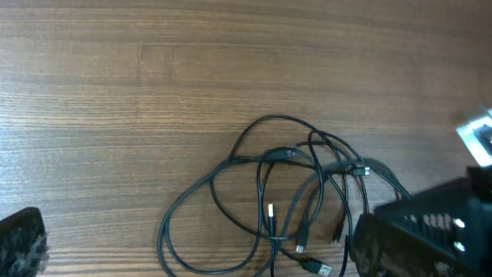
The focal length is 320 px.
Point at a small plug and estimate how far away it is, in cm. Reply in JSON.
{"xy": [313, 265], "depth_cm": 34.7}
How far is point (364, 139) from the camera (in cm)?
40.5
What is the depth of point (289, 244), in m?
0.356
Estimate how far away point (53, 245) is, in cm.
31.1
